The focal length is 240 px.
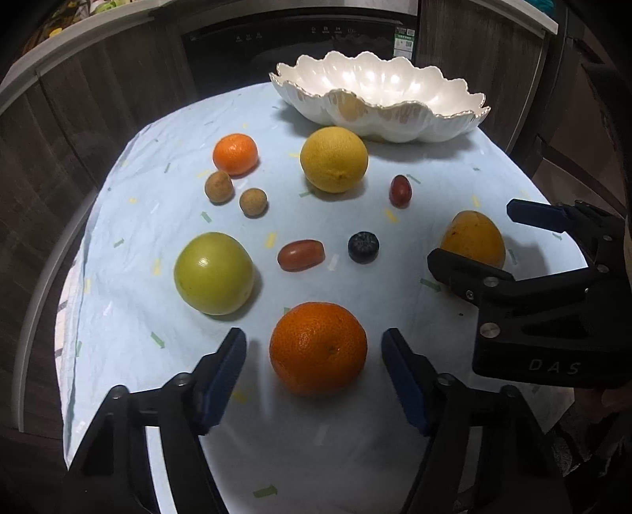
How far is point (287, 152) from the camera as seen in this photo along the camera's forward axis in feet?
0.765

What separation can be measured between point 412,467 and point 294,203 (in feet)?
0.668

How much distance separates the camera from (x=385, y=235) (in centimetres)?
17.2

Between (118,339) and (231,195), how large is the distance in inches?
6.06

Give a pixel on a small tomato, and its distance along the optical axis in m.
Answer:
[300, 254], 0.153 m

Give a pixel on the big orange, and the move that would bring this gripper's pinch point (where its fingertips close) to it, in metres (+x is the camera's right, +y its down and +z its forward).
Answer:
(318,348), offset (0.002, -0.002, -0.036)

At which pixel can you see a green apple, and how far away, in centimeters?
(214,273), 11.7 centimeters

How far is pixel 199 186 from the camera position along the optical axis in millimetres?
212

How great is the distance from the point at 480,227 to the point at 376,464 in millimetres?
156

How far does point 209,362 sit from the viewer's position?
0.080m

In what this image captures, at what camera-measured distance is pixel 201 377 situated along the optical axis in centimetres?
7.1

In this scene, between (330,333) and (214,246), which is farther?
(214,246)

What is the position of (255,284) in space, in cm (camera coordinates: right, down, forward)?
(-3.8, 1.0, 15.6)

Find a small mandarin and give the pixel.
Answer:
(235, 154)

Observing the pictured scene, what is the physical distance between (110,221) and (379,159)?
30.2 centimetres

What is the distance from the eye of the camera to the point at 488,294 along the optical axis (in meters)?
0.076

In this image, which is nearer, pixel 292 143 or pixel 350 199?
pixel 350 199

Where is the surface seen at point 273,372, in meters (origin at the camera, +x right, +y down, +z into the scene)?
(-0.022, 0.058, 0.126)

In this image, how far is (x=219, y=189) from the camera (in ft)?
0.612

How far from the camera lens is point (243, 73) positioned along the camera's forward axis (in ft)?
1.514

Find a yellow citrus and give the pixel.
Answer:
[333, 159]

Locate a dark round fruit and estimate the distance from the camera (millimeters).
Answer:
(364, 246), 155 millimeters
